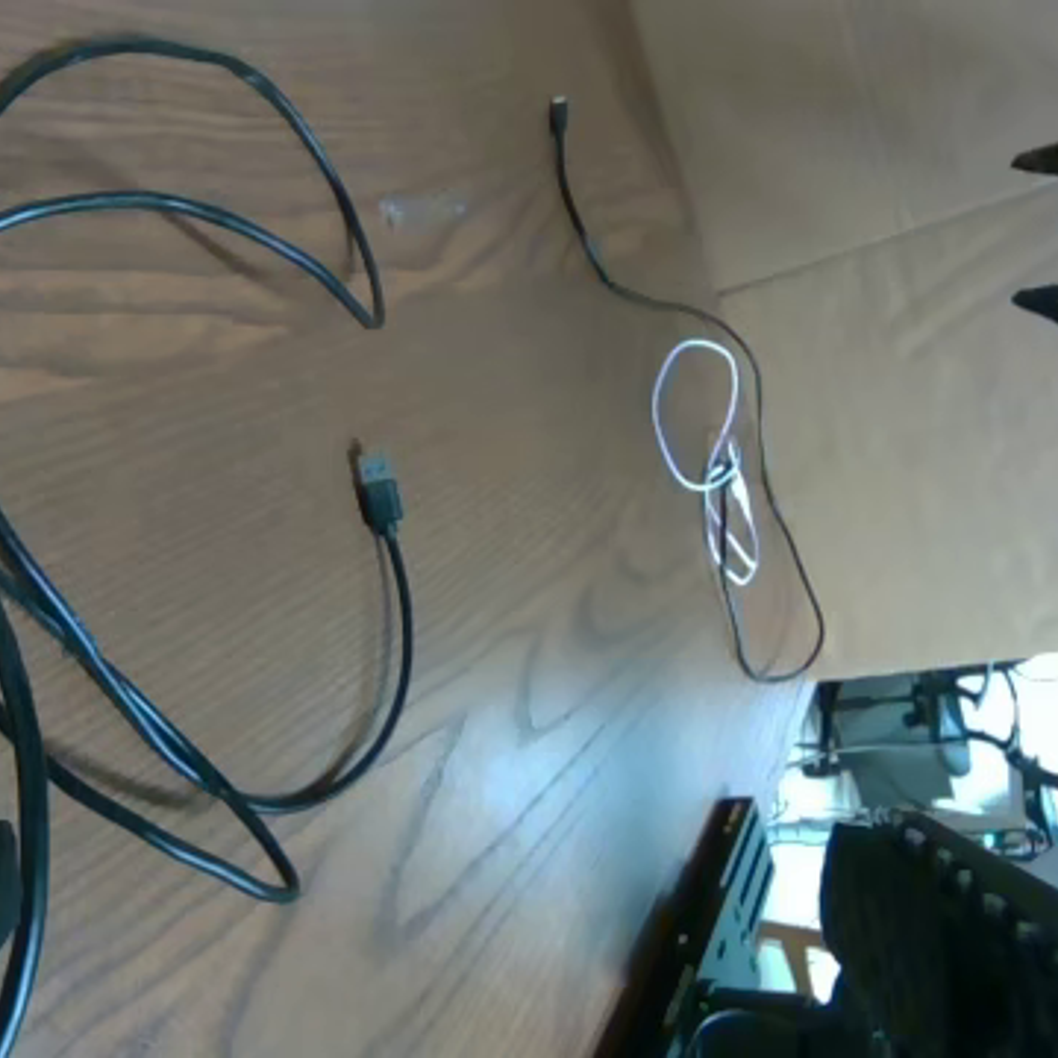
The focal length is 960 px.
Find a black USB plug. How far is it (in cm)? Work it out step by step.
Position in the image: (377, 495)
Edges: (368, 454), (389, 536)
Size in the image = √((389 - 368)² + (536 - 454)²) = 85 px
Real size ≈ 3.6 cm
Distance from the camera = focal length × real size / size in the image = 960 × 3.6 / 85 = 40.7 cm
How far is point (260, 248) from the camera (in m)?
0.377
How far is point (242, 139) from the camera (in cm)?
38.1
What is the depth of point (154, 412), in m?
0.317
